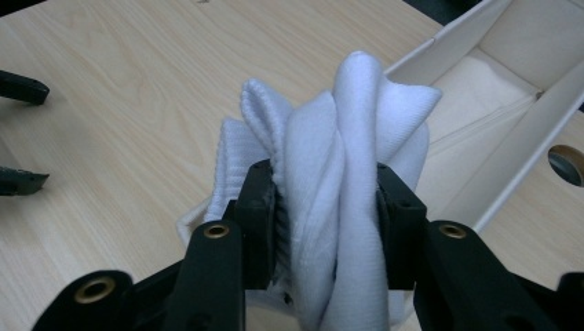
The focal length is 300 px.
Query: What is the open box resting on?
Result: a light wood-grain table
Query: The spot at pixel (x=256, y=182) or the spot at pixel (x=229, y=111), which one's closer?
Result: spot at pixel (x=256, y=182)
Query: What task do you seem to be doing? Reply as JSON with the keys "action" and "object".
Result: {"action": "gripping and moving", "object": "white fabric item"}
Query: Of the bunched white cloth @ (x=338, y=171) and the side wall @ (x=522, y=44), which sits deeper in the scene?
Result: side wall
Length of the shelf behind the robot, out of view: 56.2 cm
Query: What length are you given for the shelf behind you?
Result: The shelf's length is given as 56.2 cm.
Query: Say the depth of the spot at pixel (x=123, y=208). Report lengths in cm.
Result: 24.7
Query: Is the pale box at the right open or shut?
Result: The box is open at the top.
